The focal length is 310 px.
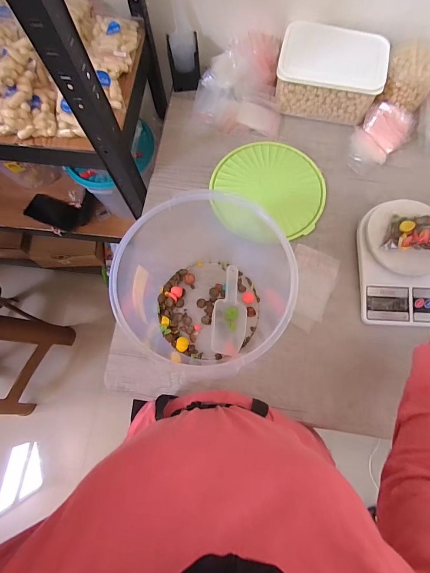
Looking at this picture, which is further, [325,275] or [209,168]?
[209,168]

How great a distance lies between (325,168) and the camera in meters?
0.585

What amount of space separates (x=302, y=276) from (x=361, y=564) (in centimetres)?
39.2

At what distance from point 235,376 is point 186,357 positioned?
84 millimetres

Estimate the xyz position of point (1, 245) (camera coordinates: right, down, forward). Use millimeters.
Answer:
(-825, -160, 1196)

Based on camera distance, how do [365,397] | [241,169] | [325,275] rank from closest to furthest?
[365,397] → [325,275] → [241,169]

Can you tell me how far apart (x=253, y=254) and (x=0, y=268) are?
4.510ft

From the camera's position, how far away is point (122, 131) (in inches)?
20.38

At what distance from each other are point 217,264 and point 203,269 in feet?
0.083

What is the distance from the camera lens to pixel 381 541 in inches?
8.26

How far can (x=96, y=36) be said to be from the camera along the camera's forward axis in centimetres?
55.7

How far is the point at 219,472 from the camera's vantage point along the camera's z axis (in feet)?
0.759

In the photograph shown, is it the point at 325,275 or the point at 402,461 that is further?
the point at 325,275

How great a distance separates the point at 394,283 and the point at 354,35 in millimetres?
446

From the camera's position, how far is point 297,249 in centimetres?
54.0

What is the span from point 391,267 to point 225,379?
0.321 metres

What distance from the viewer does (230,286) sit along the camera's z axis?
507 mm

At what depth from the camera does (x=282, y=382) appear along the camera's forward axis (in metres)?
0.492

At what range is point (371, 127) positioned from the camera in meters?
0.585

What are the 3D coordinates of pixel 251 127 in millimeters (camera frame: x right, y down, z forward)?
(72, -317, 615)

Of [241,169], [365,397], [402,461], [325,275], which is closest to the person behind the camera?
[402,461]

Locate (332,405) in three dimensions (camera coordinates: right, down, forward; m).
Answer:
(0.182, 0.184, 0.478)

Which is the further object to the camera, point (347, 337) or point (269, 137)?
point (269, 137)
